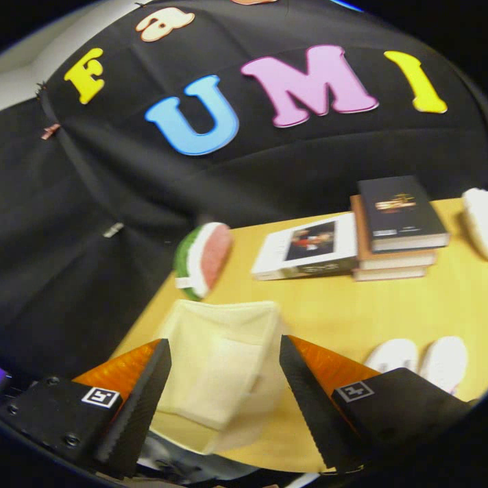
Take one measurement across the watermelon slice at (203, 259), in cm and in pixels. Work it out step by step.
Physical span ≈ 14.4 cm
Edge pixels: (178, 247), (222, 269)
Span in pixels = √((222 − 178)² + (269 − 247)²) = 49 px
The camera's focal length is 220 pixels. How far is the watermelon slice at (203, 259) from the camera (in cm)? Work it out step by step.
Distance = focal length × physical span / span in pixels = 220 × 14.4 / 49 = 64.7 cm
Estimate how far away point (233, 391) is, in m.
0.34
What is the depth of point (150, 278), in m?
1.02
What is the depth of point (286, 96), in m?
0.50
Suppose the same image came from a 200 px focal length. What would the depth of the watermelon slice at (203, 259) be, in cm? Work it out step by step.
Distance = focal length × physical span / span in pixels = 200 × 14.4 / 49 = 58.8 cm
